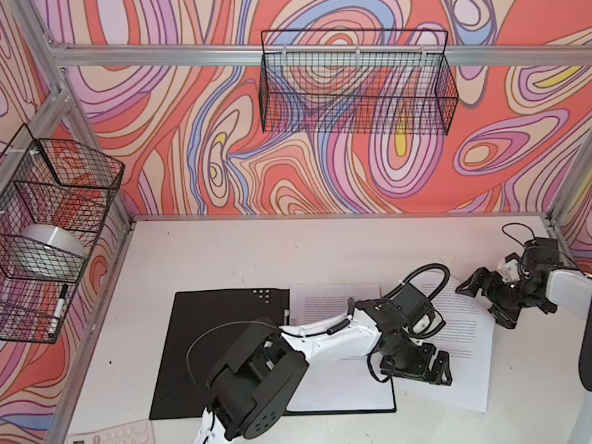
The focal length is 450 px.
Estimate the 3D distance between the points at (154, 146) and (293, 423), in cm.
73.0
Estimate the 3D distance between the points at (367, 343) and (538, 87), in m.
0.737
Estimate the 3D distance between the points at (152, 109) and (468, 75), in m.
0.715
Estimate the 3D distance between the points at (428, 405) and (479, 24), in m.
0.776
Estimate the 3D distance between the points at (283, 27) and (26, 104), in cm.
51.8
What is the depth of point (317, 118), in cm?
106.5
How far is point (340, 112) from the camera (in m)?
1.048
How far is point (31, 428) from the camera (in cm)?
85.3
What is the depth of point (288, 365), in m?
0.536
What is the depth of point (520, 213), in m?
1.293
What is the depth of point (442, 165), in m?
1.167
